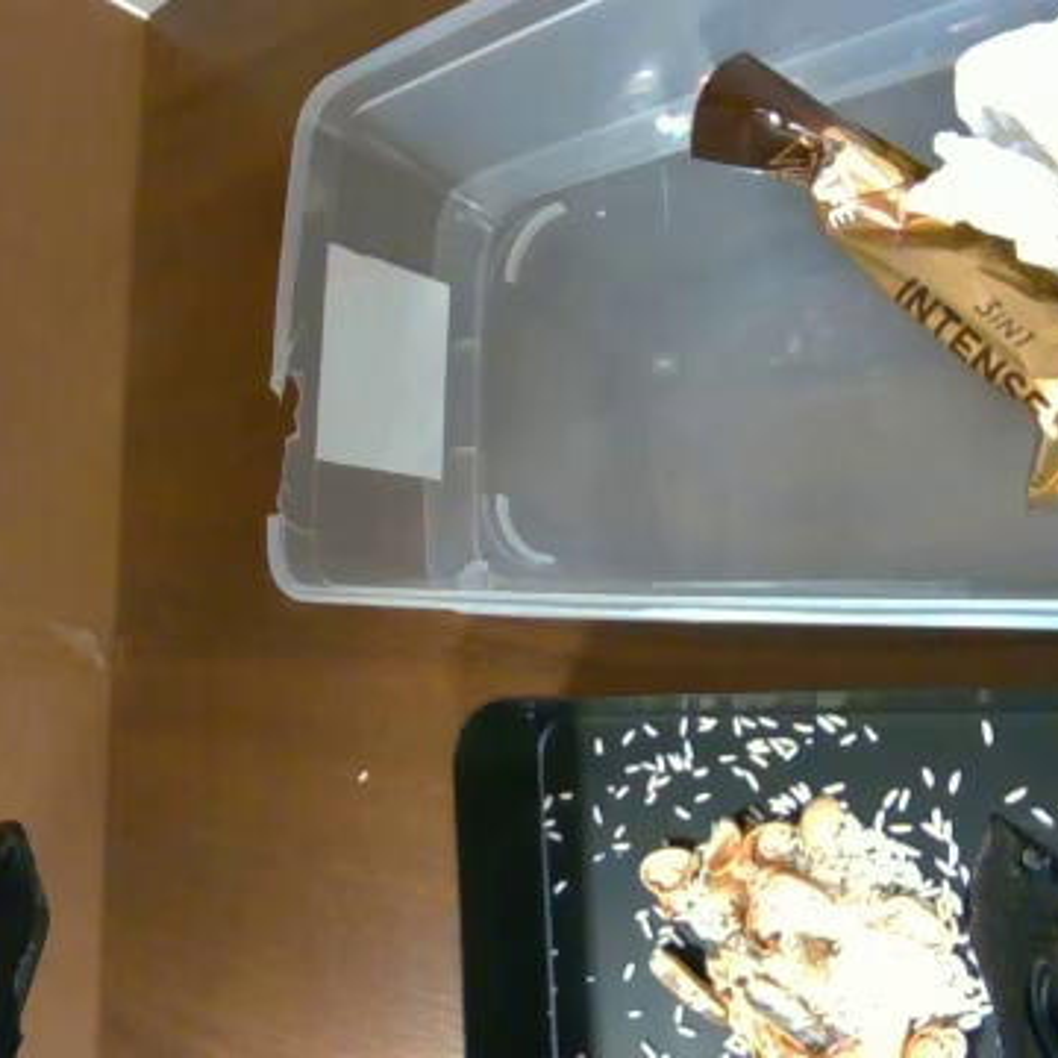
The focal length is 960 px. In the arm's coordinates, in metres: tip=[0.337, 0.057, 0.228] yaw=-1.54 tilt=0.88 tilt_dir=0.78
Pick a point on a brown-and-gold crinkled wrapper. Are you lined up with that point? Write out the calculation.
Brown-and-gold crinkled wrapper: at (997, 307)
Spot straight below the gripper: (1020, 744)
Error right in the picture ≈ 0.009 m (measured parallel to the ground, though from here the point appears left of the landing spot)
Error up in the picture ≈ 0.119 m
Picture right, in the arm's axes = (cos(yaw), sin(yaw)) = (cos(-1.54), sin(-1.54)) = (0.031, -1.000)
Picture up, in the arm's axes = (-sin(yaw), cos(yaw)) = (1.000, 0.031)
Move = error right × picture right + error up × picture up = 0.009 × (0.031, -1.000) + 0.119 × (1.000, 0.031) = (0.119, -0.005) m
Target = tip + move = (0.337, 0.057) + (0.119, -0.005) = (0.456, 0.052) m
Length of the move = √(0.119² + (-0.005)²) = 0.119 m
Lined up (within 0.02 m)? 0.119 ≥ 0.02, so no
